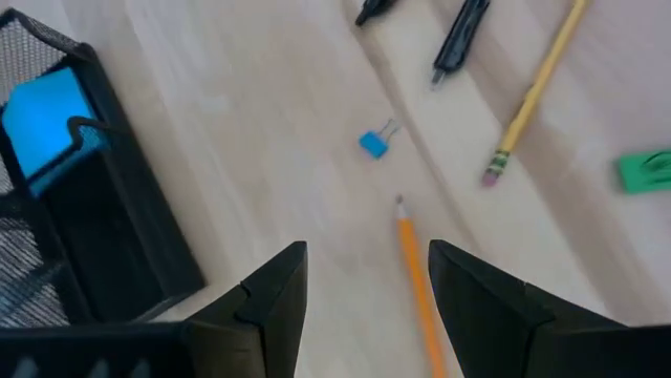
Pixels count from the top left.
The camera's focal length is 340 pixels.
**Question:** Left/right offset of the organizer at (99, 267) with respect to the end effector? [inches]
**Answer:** Left: 6.6 in.

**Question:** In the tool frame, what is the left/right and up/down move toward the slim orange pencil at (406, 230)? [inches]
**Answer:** Right: 1.1 in, then down: 1.3 in.

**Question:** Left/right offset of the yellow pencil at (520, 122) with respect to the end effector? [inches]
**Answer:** Right: 3.6 in.

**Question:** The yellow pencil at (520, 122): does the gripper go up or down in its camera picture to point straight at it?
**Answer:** Up.

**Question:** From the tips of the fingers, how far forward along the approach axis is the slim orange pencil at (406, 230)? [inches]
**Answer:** About 3.2 in.

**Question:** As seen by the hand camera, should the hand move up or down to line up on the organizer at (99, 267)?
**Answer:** Down.

